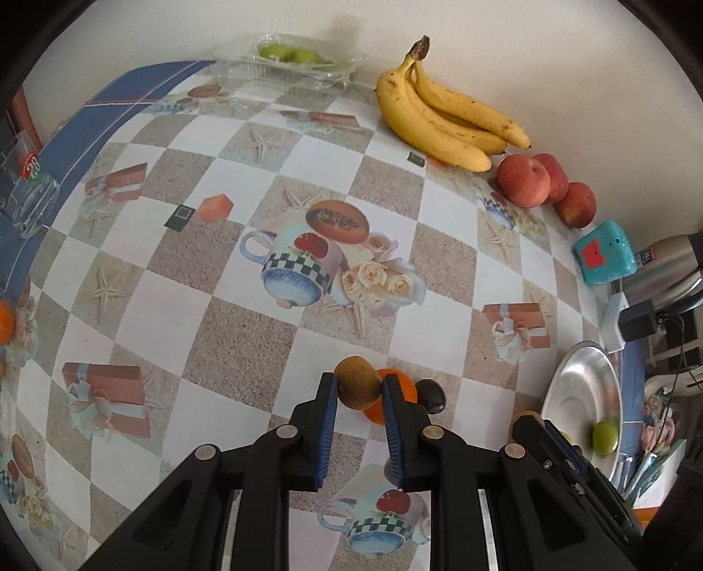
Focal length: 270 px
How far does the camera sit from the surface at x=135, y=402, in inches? around 5.2 inches
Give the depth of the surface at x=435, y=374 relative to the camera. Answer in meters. around 0.193 meters
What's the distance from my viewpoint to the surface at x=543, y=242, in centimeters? around 28.1 centimeters
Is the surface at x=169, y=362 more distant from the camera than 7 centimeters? yes
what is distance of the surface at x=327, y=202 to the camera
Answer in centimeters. around 21.2 centimeters
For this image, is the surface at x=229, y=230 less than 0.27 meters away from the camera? yes
